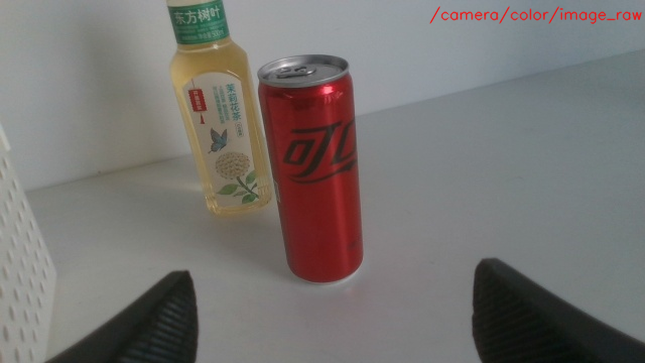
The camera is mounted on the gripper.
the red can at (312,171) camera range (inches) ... 11
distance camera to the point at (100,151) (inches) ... 20
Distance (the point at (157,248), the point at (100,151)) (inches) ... 7
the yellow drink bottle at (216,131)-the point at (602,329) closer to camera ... point at (602,329)
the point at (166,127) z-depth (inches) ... 20
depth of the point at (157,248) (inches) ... 15
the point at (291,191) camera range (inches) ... 11
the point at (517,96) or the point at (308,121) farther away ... point at (517,96)
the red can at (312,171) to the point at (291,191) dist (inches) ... 1
